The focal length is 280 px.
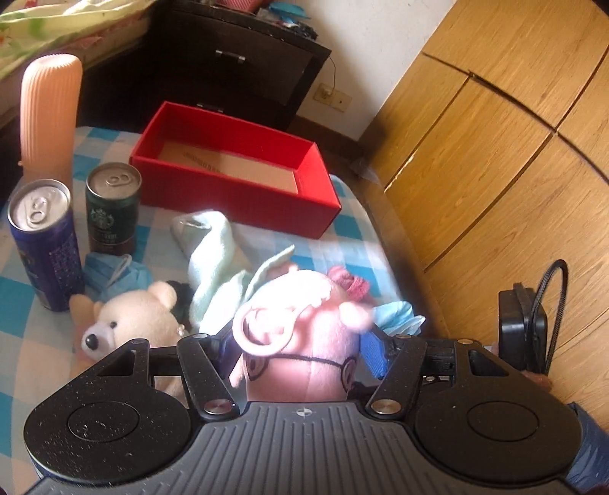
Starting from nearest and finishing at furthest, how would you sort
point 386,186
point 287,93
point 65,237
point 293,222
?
point 65,237 < point 293,222 < point 287,93 < point 386,186

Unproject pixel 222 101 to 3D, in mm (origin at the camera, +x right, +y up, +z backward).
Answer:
(-256, 491, -778)

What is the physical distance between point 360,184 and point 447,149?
51.5cm

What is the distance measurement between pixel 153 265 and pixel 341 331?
0.240 meters

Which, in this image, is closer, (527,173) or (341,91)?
(527,173)

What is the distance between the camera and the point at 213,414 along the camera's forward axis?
57mm

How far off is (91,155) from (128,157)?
62 mm

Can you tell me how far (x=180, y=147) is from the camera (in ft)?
1.386

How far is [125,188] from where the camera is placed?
0.682 ft

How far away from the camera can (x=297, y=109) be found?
0.831 m

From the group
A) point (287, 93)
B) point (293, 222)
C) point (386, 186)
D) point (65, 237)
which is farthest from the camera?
point (386, 186)

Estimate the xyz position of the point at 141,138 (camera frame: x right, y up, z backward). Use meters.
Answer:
(-0.203, 0.148, -0.291)

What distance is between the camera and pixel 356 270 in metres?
0.432

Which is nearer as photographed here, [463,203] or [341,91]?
[463,203]

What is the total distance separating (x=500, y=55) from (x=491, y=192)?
50.2 centimetres

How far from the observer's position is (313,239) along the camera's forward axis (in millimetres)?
430

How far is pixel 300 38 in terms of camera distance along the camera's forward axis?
0.650 metres

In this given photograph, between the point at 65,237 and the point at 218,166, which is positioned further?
the point at 218,166

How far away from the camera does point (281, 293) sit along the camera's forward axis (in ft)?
0.437

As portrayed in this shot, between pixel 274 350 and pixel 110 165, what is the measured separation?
23.0 cm

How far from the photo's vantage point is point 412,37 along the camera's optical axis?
93.9 centimetres

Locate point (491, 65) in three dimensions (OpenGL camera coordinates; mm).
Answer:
(615, 628, -617)

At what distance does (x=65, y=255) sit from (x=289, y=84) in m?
0.811
